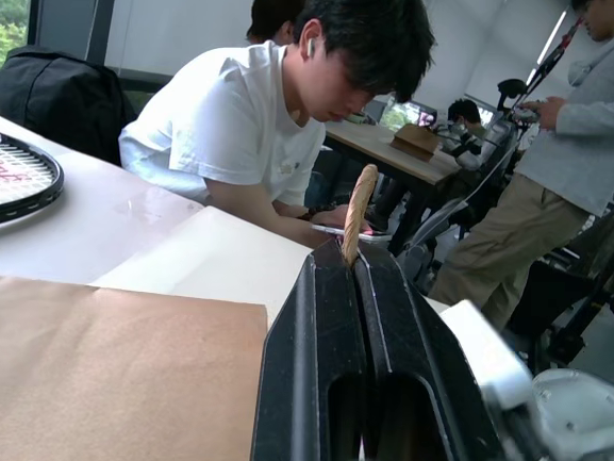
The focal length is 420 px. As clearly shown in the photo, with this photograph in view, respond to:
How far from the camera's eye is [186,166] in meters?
0.744

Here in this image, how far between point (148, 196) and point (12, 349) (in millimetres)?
338

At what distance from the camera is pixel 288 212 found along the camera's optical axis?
3.270 feet

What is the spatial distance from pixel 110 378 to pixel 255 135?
0.558m

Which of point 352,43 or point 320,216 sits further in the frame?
point 320,216

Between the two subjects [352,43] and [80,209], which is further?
[352,43]

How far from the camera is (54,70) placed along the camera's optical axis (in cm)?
81.8

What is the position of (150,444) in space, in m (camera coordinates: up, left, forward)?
(-0.128, 0.093, 0.248)

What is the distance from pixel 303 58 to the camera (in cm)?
74.2

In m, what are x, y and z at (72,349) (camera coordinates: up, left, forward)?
(-0.085, 0.166, 0.297)

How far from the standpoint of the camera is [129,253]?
1.491ft

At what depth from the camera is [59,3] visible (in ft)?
3.686

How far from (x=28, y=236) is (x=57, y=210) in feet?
0.224

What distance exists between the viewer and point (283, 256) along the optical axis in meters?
0.576

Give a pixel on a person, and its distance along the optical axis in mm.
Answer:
[258, 136], 776 mm

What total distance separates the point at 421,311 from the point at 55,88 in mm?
904

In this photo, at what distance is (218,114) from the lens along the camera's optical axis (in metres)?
0.719

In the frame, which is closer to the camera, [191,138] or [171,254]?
[171,254]
